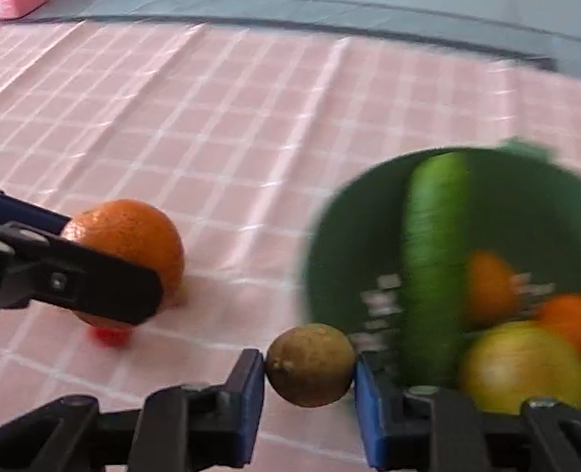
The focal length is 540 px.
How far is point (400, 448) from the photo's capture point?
3.76 inches

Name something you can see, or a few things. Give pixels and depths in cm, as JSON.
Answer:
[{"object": "cucumber", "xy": [433, 269], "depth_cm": 25.3}, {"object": "small brown round fruit", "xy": [310, 364], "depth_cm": 13.7}, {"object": "yellow-green apple", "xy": [525, 375], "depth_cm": 21.3}]

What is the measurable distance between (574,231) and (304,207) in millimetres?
180

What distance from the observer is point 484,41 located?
1448mm

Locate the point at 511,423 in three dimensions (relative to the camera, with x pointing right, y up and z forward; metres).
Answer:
(0.040, -0.034, 0.089)

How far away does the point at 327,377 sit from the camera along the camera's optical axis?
0.137 m

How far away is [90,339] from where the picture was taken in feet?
1.009

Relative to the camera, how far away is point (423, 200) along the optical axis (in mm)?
270

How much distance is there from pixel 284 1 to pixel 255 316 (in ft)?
5.092

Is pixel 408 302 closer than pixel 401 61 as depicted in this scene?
Yes

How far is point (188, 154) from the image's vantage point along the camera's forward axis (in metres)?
0.429

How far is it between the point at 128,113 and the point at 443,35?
1243 millimetres

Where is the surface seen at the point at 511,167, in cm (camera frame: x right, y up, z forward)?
(12.4, 3.9, 29.0)

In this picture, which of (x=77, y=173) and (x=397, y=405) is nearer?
(x=397, y=405)

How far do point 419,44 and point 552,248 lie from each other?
4.158 feet

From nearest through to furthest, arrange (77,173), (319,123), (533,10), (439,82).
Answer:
(77,173) < (319,123) < (439,82) < (533,10)

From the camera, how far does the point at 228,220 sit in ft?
1.226

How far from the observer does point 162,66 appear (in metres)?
0.533
